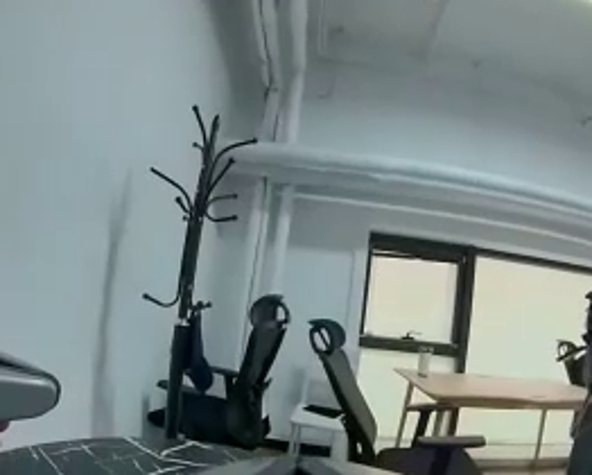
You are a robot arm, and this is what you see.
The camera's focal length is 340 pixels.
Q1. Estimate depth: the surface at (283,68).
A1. Approximately 2.459 m

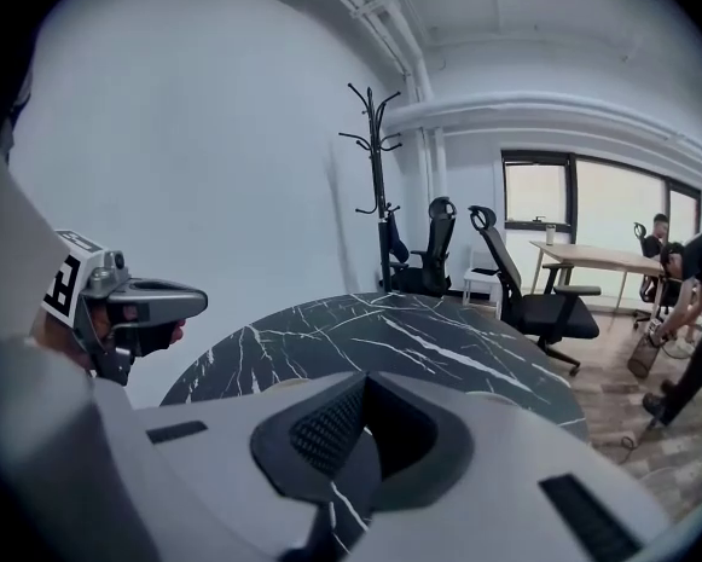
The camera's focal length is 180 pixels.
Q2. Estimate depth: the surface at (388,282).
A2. Approximately 1.030 m

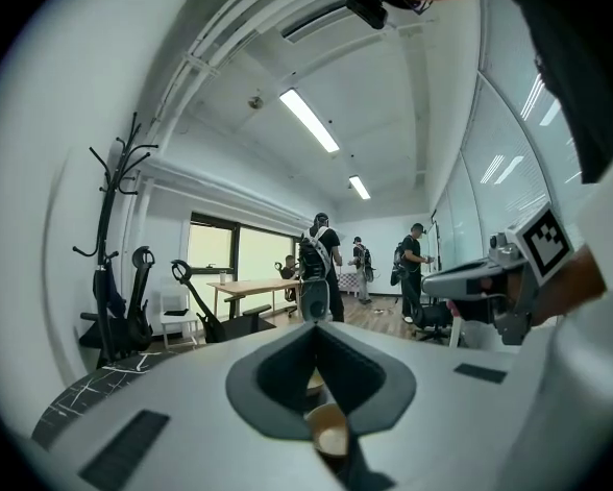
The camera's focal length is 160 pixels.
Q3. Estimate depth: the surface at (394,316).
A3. Approximately 2.686 m

